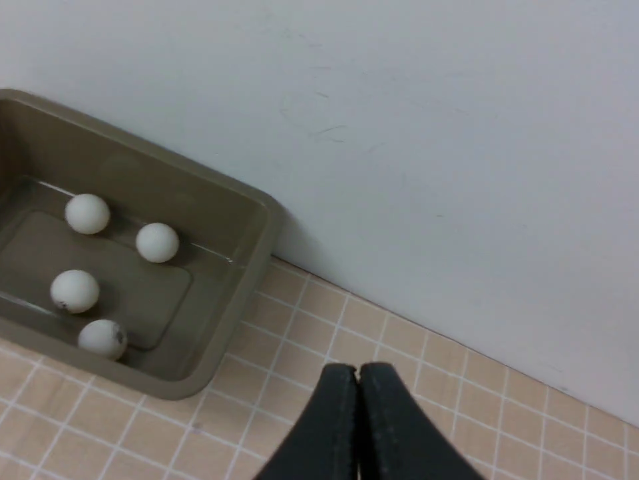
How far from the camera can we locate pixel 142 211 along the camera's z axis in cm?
63.9

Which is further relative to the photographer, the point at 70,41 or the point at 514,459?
the point at 514,459

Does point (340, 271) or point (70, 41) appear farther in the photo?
point (340, 271)

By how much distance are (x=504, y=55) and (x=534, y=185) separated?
0.378ft

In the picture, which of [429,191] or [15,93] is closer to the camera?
[429,191]

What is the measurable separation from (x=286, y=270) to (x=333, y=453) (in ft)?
1.892

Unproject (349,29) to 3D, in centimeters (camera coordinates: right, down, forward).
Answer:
(2.1, -14.5, 42.1)

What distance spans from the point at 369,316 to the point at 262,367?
0.437ft

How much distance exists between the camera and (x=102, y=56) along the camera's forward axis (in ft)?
1.750

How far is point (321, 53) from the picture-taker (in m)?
0.445

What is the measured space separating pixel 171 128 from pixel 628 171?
0.390 m

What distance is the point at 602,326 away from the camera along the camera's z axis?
55.9cm

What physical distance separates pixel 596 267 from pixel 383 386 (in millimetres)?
462

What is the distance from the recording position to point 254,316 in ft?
2.025

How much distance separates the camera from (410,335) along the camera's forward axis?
25.62 inches

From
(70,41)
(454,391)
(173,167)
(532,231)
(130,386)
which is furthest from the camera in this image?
(454,391)

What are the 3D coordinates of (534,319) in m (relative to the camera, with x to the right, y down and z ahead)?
(0.211, 0.078, 0.587)

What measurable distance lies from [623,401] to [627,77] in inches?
15.71

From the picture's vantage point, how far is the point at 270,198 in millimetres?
589

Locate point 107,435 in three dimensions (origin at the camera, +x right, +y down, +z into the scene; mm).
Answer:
(-181, 166, 521)

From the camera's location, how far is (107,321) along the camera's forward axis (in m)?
0.541

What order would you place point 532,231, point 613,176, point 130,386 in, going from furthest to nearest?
point 532,231
point 130,386
point 613,176

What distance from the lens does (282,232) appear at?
63.3 cm
